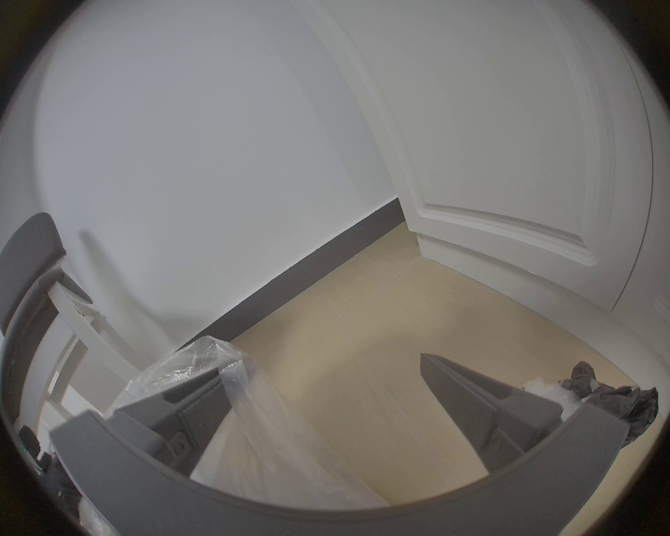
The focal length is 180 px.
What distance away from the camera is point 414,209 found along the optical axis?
34.3cm

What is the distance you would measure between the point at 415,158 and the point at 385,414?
41.0cm

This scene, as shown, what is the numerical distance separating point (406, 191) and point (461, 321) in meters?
0.264

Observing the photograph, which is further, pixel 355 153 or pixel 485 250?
pixel 355 153

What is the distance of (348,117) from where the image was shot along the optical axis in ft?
1.366

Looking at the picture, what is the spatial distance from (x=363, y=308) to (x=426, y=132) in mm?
357

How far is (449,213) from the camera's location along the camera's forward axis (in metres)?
0.281

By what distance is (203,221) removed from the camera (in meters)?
0.393

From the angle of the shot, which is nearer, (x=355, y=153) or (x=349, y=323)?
(x=349, y=323)

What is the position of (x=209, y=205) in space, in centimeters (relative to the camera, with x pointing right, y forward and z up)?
(-31.6, 38.6, 15.8)

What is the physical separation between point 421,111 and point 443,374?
0.302 m

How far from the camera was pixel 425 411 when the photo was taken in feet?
0.632

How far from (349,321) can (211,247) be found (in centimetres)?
40.2

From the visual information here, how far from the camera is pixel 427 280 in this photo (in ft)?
1.234

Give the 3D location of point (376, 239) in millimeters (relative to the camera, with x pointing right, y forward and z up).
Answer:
(138, 583, 94)

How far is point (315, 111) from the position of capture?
1.263 feet

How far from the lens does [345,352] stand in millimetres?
334

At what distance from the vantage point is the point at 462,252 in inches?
12.13

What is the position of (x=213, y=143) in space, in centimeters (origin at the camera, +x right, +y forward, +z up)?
(-29.8, 33.5, 30.5)

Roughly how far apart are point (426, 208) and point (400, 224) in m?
0.284

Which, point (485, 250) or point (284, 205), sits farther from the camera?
point (284, 205)

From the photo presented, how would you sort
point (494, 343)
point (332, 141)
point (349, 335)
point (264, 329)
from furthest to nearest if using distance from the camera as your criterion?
point (264, 329), point (332, 141), point (349, 335), point (494, 343)

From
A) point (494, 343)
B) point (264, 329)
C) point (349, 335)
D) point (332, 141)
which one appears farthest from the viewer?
point (264, 329)
